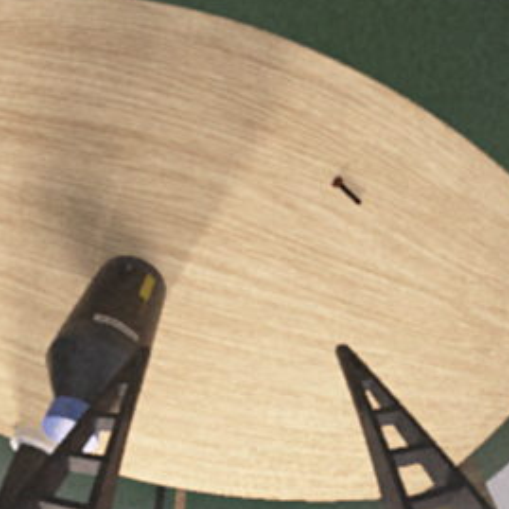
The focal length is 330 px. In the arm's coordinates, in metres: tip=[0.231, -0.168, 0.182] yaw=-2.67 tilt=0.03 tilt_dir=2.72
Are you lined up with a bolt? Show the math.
Bolt: at (345, 190)
Spot straight below the gripper: (236, 248)
Gap right in the image ≈ 0.077 m
Gap up in the image ≈ 0.046 m
Image right, in the arm's axes = (cos(yaw), sin(yaw)) = (cos(-2.67), sin(-2.67)) = (-0.891, -0.454)
Image up, in the arm's axes = (-sin(yaw), cos(yaw)) = (0.454, -0.891)
Move = gap right · image right + gap up · image up = 0.077 · (-0.891, -0.454) + 0.046 · (0.454, -0.891) = (-0.048, -0.076) m
Target = tip + move = (0.231, -0.168) + (-0.048, -0.076) = (0.183, -0.244) m
Length of the move = √((-0.048)² + (-0.076)²) = 0.090 m
Lined up (within 0.02 m)? 0.090 ≥ 0.02, so no
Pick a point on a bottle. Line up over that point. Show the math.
Bottle: at (101, 339)
Spot straight below the gripper: (236, 248)
Gap right in the image ≈ -0.073 m
Gap up in the image ≈ -0.007 m
Image right, in the arm's axes = (cos(yaw), sin(yaw)) = (cos(-2.67), sin(-2.67)) = (-0.891, -0.454)
Image up, in the arm's axes = (-sin(yaw), cos(yaw)) = (0.454, -0.891)
Move = gap right · image right + gap up · image up = -0.073 · (-0.891, -0.454) + (-0.007) · (0.454, -0.891) = (0.062, 0.039) m
Target = tip + move = (0.231, -0.168) + (0.062, 0.039) = (0.293, -0.129) m
Length of the move = √(0.062² + 0.039²) = 0.073 m
Lined up to begin with (within 0.02 m)? 0.073 ≥ 0.02, so no
